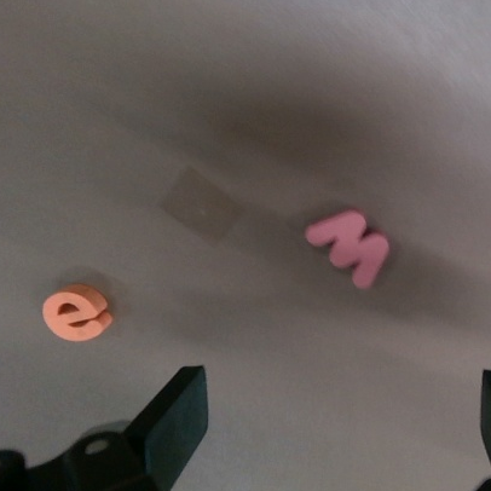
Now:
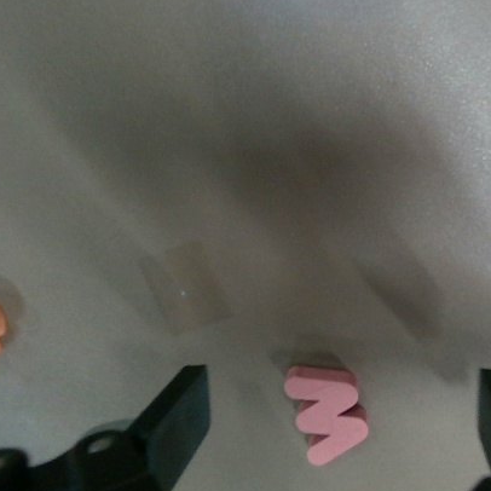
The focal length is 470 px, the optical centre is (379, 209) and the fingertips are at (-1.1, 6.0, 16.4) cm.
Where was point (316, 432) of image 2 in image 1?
[349, 262]
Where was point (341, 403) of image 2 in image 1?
[355, 230]
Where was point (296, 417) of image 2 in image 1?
[329, 258]
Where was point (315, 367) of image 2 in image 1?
[324, 216]
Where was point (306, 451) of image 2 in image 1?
[350, 279]
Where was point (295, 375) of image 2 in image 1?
[312, 227]
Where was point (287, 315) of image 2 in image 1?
[282, 187]
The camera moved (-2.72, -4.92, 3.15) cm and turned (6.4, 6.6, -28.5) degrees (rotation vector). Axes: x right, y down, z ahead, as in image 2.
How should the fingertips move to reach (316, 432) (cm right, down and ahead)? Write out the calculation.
Match in image 1: (349, 262)
Lens distortion: small
Without the rotation = (349, 262) rotated by (-6.4, -6.6, 28.5) degrees = (260, 280)
Disparity in y = 280 − 432 = -152 px
Pixels from centre = 280 − 209 = 71 px
Depth = (focal length × move down − pixels from centre × move ahead) ÷ disparity = (470 × (-4.92) − 71 × 3.15) ÷ (-152) = (-2312.4 − 223.65) ÷ (-152) = -2536.05 ÷ (-152) = 16.7 cm
Right of the camera = (x − centre x) × depth ÷ focal length = (316 − 379) × 16.7 ÷ 470 = -2.2 cm
Down from the camera = (y − centre y) × depth ÷ focal length = (432 − 209) × 16.7 ÷ 470 = 7.9 cm
Offset = (right, down, depth) − fingertips = (-2.2, 7.9, 16.7) − (-1.1, 6.0, 16.4) = (-1.1, 1.9, 0.3) cm
Between the fingers? no
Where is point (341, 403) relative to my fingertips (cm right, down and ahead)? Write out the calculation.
Match in image 1: (355, 230)
Lens distortion: small
Without the rotation = (355, 230) rotated by (-6.4, -6.6, 28.5) degrees = (282, 254)
Disparity in y = 254 − 403 = -149 px
Pixels from centre = 254 − 209 = 45 px
Depth = (focal length × move down − pixels from centre × move ahead) ÷ disparity = (470 × (-4.92) − 45 × 3.15) ÷ (-149) = (-2312.4 − 141.75) ÷ (-149) = -2454.15 ÷ (-149) = 16.5 cm
Right of the camera = (x − centre x) × depth ÷ focal length = (341 − 379) × 16.5 ÷ 470 = -1.3 cm
Down from the camera = (y − centre y) × depth ÷ focal length = (403 − 209) × 16.5 ÷ 470 = 6.8 cm
Offset = (right, down, depth) − fingertips = (-1.3, 6.8, 16.5) − (-1.1, 6.0, 16.4) = (-0.2, 0.8, 0.1) cm
Between the fingers? yes
